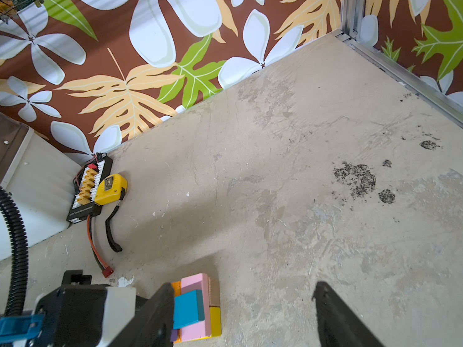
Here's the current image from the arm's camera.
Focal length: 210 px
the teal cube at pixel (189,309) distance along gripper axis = 0.08 m
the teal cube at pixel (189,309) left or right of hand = left
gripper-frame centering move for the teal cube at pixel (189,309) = left: 0.06 m, then down: 0.13 m
